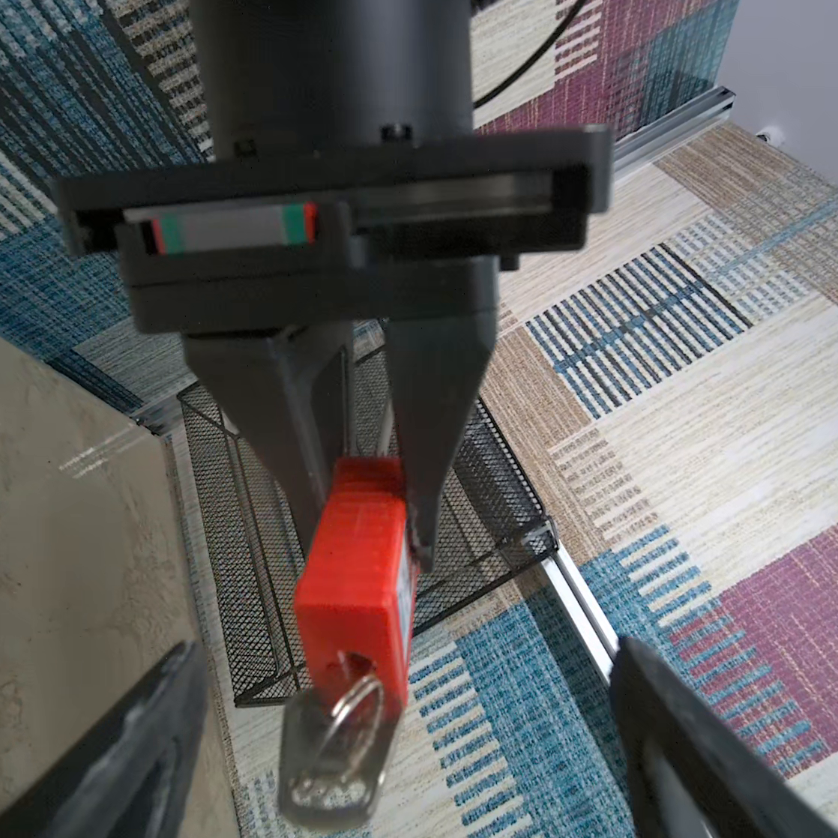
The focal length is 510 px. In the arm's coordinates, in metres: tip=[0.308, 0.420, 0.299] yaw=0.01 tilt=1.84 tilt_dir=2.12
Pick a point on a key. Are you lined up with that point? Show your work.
Key: at (331, 753)
Spot straight below the gripper: (312, 731)
Gap right in the picture: about 0.005 m
Gap up in the picture: about 0.001 m
Picture right, in the arm's axes = (cos(yaw), sin(yaw)) = (cos(0.01), sin(0.01)) = (1.000, 0.010)
Picture up, in the arm's axes = (-sin(yaw), cos(yaw)) = (-0.010, 1.000)
Move = gap right * picture right + gap up * picture up = 0.005 * (1.000, 0.010) + 0.001 * (-0.010, 1.000) = (0.005, 0.001) m
Goal = tip + move = (0.308, 0.420) + (0.005, 0.001) = (0.313, 0.421) m
Distance to move = sqrt(0.005^2 + 0.001^2) = 0.005 m
Lined up (within 0.02 m)? 0.005 < 0.02, so yes
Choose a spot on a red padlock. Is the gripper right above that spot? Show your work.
Red padlock: at (359, 566)
Spot straight below the gripper: (312, 731)
Gap right in the picture: about -0.019 m (measured parallel to the ground, though from here the point appears right of the landing spot)
Gap up in the picture: about 0.007 m
Picture right, in the arm's axes = (cos(yaw), sin(yaw)) = (cos(0.01), sin(0.01)) = (1.000, 0.010)
Picture up, in the arm's axes = (-sin(yaw), cos(yaw)) = (-0.010, 1.000)
Move = gap right * picture right + gap up * picture up = -0.019 * (1.000, 0.010) + 0.007 * (-0.010, 1.000) = (-0.019, 0.007) m
Goal = tip + move = (0.308, 0.420) + (-0.019, 0.007) = (0.289, 0.427) m
Distance to move = sqrt((-0.019)^2 + 0.007^2) = 0.02025 m
Lined up (within 0.02 m)? 0.02025 >= 0.02, so no
